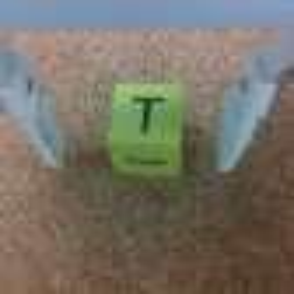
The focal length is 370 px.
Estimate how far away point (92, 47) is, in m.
0.241
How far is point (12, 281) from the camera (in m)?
0.172
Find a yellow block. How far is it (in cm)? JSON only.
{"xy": [148, 134], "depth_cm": 16.6}
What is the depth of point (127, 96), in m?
0.178
